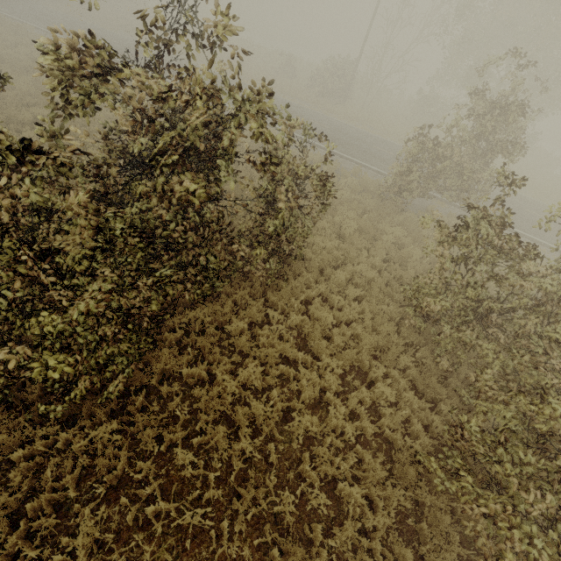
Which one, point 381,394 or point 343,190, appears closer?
point 381,394

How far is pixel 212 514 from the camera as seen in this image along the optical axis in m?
4.30

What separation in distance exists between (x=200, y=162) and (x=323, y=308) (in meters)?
4.79

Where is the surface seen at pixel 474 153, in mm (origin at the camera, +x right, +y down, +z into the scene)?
(8550, -5578, 12352)

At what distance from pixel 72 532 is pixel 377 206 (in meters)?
13.5

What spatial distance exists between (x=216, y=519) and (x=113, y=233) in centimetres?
451

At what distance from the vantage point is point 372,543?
4.40 metres

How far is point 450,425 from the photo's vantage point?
16.2 feet

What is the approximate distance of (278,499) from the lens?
4512 millimetres

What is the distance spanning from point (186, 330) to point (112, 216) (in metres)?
4.07

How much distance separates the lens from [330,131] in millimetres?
19406

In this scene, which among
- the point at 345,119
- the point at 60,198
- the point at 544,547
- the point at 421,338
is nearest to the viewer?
the point at 60,198

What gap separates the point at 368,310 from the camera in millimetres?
7887

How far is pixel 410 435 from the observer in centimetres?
600

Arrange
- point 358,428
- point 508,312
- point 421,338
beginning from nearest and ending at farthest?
point 358,428 < point 508,312 < point 421,338

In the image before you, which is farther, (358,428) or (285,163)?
(285,163)

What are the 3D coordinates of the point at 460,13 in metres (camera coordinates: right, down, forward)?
(12.09, -17.92, 18.83)

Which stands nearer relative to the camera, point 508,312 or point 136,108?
point 136,108

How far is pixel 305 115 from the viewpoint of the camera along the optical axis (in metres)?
20.9

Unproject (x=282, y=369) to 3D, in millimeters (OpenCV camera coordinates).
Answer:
(49, 1989, 6270)
